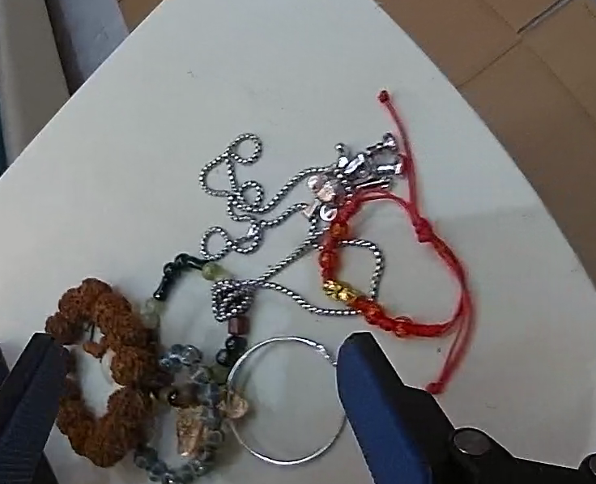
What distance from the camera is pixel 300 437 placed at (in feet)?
0.59

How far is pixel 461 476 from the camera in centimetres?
7.6

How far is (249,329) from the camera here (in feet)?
0.66

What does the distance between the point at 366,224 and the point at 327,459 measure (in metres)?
0.09

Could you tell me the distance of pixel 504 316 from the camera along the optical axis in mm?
155

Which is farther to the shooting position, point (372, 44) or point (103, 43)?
point (103, 43)

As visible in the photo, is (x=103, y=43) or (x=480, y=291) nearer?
(x=480, y=291)

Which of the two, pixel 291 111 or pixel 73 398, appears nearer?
pixel 291 111

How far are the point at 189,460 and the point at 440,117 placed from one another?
17.2 centimetres

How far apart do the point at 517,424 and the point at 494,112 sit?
20.92 inches

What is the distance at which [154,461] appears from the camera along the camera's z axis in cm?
20.7

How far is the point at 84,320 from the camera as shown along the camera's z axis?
234 millimetres

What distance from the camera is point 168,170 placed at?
23.8 cm

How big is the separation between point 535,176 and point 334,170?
46.5 cm

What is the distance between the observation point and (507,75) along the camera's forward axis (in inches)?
23.29

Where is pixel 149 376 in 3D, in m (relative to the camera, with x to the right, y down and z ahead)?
(-0.062, 0.059, 0.203)

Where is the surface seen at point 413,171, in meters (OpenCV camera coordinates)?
(0.043, -0.025, 0.178)

